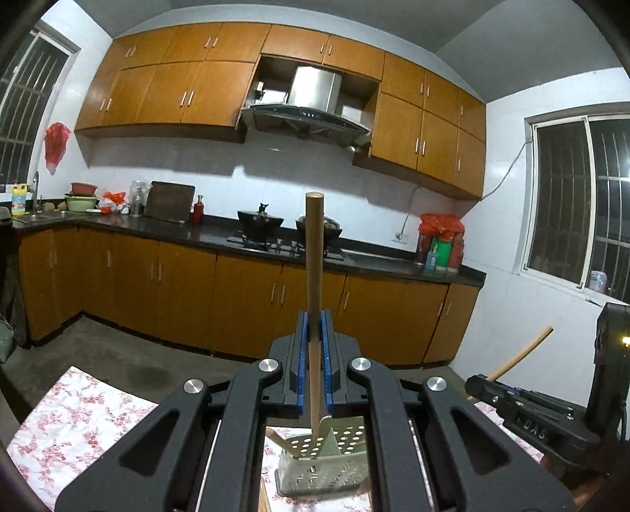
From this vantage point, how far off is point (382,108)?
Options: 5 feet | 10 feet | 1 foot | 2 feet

5 feet

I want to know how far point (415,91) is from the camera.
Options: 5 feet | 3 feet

5 feet

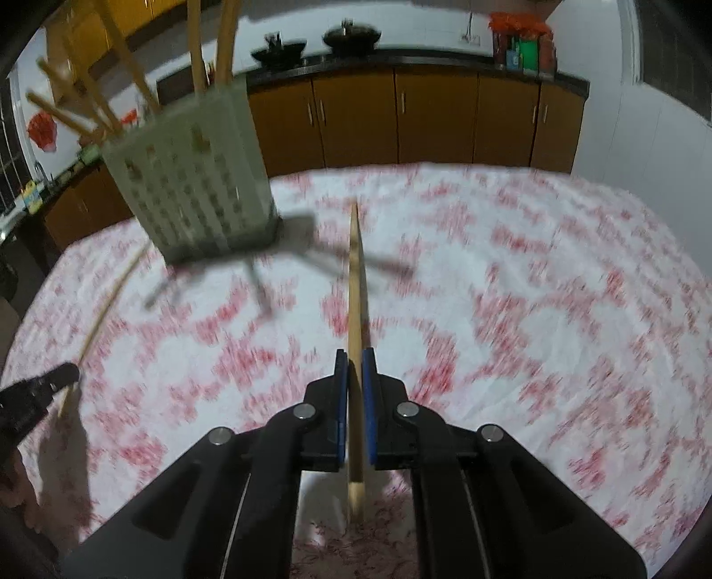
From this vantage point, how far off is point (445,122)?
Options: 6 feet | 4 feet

4 feet

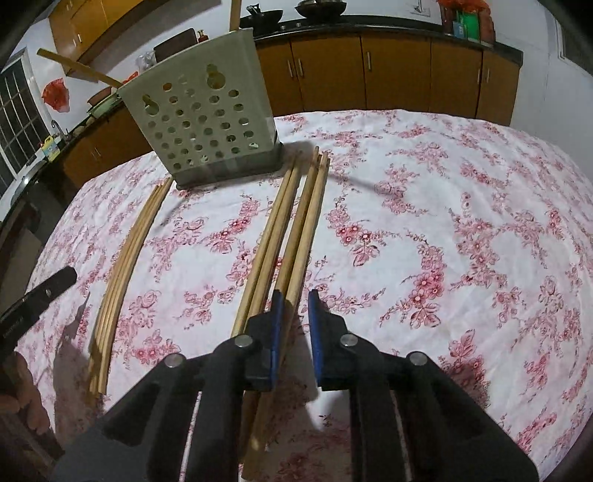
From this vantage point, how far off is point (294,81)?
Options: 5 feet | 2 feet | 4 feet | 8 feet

4 feet

